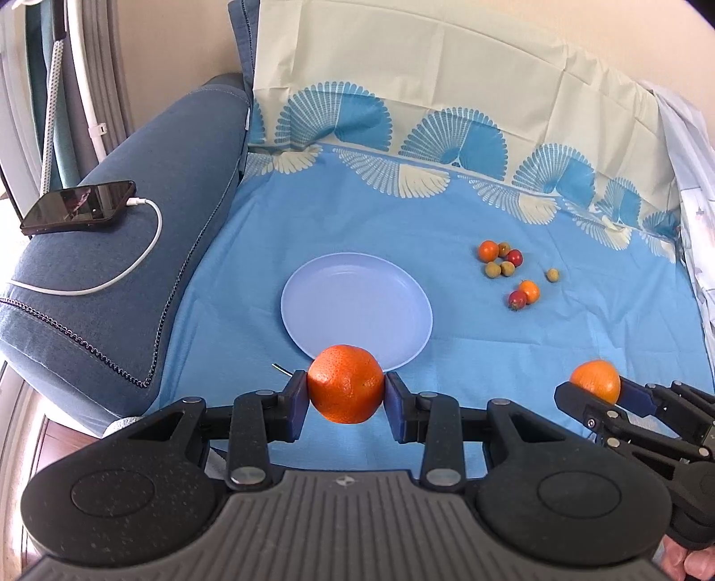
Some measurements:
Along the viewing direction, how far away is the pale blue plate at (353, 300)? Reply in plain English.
Seen from the camera, the pale blue plate at (353, 300) lies at a depth of 17.2 inches.
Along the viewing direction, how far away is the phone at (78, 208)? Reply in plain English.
Seen from the camera, the phone at (78, 208) lies at a depth of 10.3 inches.
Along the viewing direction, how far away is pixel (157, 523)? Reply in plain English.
Seen from the camera, pixel (157, 523) lies at a depth of 1.6 inches.
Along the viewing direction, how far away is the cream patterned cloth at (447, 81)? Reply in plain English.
Seen from the camera, the cream patterned cloth at (447, 81) lies at a depth of 22.3 inches.
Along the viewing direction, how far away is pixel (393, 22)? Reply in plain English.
Seen from the camera, pixel (393, 22) lies at a depth of 19.2 inches.
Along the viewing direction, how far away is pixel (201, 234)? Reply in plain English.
Seen from the camera, pixel (201, 234) lies at a depth of 17.4 inches.
